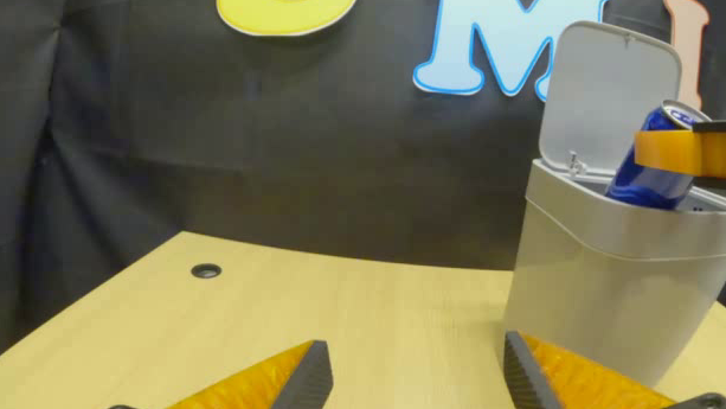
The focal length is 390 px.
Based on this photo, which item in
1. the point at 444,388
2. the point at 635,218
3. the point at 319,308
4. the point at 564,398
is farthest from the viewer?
the point at 319,308

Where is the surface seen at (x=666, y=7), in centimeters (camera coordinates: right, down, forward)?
(68.8, -51.0, 54.6)

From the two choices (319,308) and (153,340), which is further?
(319,308)

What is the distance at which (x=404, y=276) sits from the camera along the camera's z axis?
0.742 meters

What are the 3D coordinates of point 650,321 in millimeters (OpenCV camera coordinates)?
(272, 138, 273)

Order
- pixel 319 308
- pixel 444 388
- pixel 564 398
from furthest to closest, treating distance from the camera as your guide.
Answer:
pixel 319 308
pixel 444 388
pixel 564 398

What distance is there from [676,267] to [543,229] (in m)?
0.166

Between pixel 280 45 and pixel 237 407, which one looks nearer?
pixel 237 407

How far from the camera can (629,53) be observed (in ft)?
1.244

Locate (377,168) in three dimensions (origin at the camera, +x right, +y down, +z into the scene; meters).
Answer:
(0.027, -0.079, 0.737)

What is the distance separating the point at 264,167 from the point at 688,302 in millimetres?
748

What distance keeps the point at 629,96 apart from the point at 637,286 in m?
0.318

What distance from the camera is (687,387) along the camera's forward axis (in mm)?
337

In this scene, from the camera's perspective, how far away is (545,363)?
0.114m

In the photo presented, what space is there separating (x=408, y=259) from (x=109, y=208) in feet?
2.539

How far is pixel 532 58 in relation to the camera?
0.619 meters

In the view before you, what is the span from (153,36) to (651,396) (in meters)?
0.960

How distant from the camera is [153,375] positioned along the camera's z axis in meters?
0.380

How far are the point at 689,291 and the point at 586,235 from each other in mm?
148

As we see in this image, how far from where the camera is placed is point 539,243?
1.313ft

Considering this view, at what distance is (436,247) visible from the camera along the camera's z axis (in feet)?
2.580

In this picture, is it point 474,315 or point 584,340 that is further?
point 474,315

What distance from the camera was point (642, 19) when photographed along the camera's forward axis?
0.568 metres
